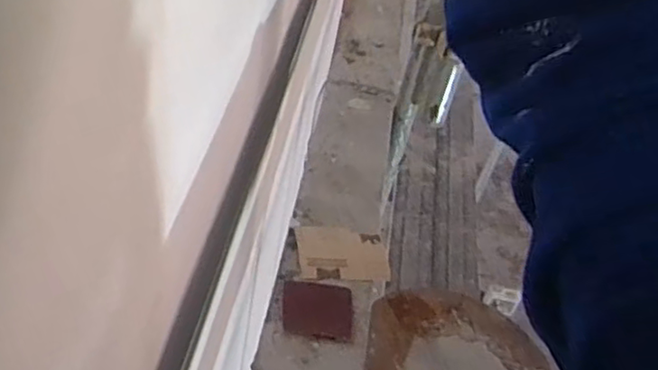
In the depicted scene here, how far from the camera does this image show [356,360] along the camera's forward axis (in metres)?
0.863

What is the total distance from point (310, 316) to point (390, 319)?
0.955 meters

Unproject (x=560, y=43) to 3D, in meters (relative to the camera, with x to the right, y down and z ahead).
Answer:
(0.084, -0.052, 0.252)

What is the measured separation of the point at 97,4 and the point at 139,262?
29.5cm

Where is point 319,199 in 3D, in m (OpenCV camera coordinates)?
(-0.017, 0.026, 1.105)

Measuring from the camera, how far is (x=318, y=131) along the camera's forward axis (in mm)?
1261

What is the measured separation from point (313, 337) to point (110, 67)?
1.801 ft

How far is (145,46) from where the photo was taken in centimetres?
49.6

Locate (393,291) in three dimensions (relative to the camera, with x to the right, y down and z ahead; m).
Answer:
(0.183, 0.312, 1.894)

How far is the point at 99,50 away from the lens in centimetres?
41.4

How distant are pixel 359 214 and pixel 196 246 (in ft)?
1.038

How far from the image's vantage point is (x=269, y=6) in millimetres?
1107

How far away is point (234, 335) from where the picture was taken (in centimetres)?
153.2

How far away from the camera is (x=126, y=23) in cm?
44.9

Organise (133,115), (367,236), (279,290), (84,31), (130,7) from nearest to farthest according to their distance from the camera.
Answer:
(84,31)
(130,7)
(133,115)
(279,290)
(367,236)

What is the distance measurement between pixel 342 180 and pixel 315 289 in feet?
0.865

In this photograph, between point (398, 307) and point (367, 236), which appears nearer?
point (367, 236)

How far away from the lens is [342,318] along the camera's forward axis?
2.992 ft

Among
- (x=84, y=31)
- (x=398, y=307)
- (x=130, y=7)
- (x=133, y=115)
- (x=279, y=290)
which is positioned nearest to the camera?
(x=84, y=31)

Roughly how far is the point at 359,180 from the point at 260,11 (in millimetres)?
335

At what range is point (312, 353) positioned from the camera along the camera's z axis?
858 mm

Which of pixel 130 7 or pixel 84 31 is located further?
pixel 130 7

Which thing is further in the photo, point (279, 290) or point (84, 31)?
point (279, 290)
